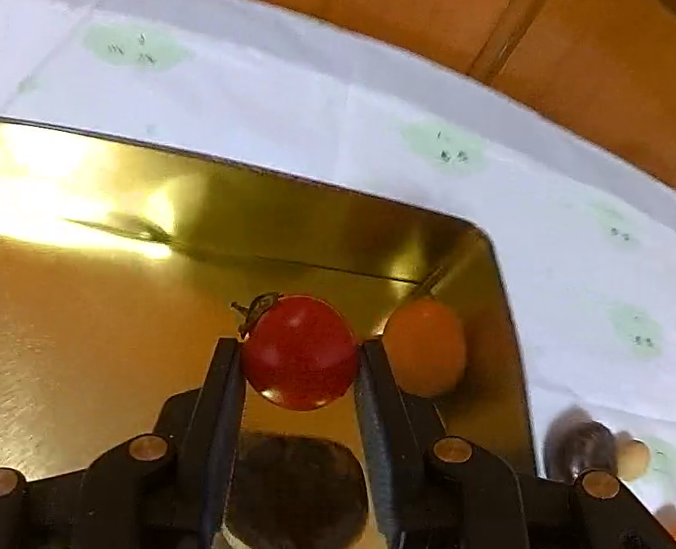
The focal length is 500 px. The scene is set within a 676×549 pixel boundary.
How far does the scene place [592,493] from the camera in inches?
2.75

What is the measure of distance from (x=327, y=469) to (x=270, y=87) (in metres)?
0.220

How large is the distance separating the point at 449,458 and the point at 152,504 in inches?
1.94

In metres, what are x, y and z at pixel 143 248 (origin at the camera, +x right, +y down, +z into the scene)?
(-0.082, -0.010, 0.199)

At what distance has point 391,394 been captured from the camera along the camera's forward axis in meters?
0.101

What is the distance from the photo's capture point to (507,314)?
0.604ft

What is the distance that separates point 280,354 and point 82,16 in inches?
10.96

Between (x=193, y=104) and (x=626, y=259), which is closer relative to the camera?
(x=193, y=104)

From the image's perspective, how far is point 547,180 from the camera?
343mm

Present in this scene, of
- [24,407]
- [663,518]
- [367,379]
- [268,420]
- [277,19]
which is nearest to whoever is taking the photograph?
[367,379]

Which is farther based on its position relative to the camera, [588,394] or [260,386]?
[588,394]

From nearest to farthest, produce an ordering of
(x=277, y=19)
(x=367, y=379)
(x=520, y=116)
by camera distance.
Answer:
(x=367, y=379) → (x=277, y=19) → (x=520, y=116)

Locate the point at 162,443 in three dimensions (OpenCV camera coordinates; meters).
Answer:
(-0.029, 0.030, 0.078)

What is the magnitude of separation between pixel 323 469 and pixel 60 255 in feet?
0.437

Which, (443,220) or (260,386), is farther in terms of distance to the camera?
(443,220)

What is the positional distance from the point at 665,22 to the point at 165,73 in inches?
15.66

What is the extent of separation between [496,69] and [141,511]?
415mm

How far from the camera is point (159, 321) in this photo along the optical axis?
0.187 m

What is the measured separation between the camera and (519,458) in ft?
0.524

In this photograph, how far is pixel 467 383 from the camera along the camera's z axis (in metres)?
0.197

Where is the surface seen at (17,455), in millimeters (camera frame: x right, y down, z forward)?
(-110, 68, 141)

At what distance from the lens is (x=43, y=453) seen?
0.145 meters

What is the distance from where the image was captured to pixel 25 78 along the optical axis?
219 millimetres
